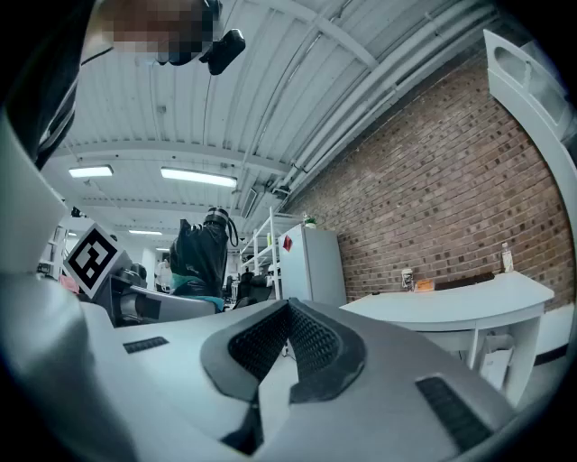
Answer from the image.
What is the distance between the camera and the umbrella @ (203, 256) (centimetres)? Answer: 14.8 centimetres
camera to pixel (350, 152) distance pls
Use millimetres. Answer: 1467 millimetres
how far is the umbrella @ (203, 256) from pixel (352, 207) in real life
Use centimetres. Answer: 156.4 centimetres
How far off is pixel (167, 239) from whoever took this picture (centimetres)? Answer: 392.7 centimetres
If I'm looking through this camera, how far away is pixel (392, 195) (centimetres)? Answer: 104.6 centimetres
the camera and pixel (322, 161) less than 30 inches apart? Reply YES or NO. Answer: NO
